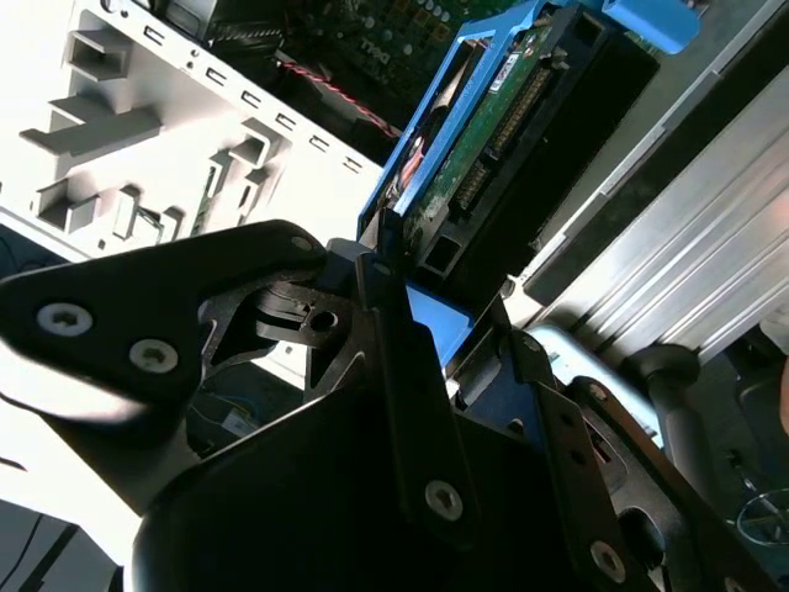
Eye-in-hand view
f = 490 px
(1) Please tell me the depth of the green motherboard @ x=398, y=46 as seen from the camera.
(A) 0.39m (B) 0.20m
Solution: A
